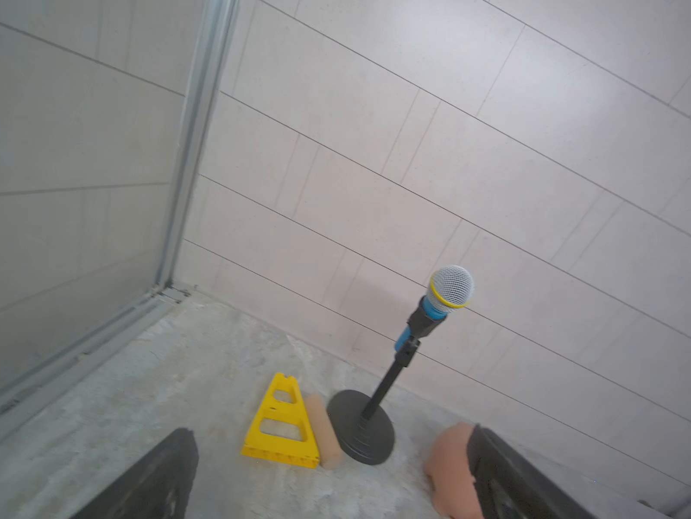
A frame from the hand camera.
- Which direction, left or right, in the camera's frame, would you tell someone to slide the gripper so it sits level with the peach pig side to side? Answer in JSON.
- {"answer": "right"}
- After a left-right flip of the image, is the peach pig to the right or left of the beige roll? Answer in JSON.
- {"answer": "left"}
